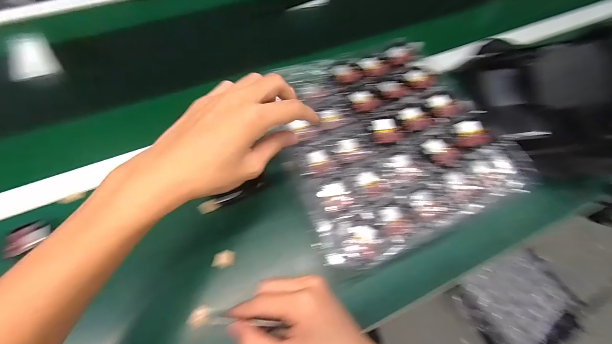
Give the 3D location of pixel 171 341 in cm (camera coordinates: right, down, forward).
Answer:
(-20.1, 25.5, 39.3)

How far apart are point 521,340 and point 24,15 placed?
5.103 feet

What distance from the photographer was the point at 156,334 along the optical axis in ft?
1.27

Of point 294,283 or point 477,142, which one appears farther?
point 477,142

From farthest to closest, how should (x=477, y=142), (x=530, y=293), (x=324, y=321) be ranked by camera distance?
(x=530, y=293) > (x=477, y=142) > (x=324, y=321)

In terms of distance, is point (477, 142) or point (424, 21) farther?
point (424, 21)

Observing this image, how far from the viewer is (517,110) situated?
38.8 centimetres

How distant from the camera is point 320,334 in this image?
0.24 m

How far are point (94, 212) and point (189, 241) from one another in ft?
0.92

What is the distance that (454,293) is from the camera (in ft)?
2.93

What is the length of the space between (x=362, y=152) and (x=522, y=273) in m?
0.92

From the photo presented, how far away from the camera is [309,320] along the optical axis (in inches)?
9.42

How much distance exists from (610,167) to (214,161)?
1.692 ft

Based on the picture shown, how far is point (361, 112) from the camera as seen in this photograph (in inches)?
14.26

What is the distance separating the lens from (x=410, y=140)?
0.34 m

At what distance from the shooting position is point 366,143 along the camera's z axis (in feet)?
1.14

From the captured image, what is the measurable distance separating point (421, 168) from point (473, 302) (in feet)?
2.61

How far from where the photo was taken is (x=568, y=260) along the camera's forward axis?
899 mm

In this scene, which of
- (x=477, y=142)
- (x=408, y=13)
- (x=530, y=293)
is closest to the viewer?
(x=477, y=142)

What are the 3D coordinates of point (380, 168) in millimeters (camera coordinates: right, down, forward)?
(95, -5, 333)

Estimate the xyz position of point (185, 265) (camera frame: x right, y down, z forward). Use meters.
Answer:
(-0.199, 0.155, 0.434)

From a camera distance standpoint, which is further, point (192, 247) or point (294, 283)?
point (192, 247)

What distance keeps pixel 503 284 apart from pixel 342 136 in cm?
88.4
